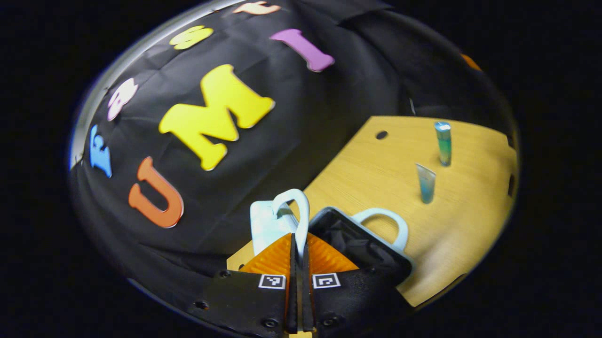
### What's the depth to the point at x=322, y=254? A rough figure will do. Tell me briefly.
Somewhere near 4 inches.

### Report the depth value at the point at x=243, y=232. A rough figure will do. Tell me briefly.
About 24 inches from the camera.

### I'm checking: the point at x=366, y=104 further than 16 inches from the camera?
Yep.

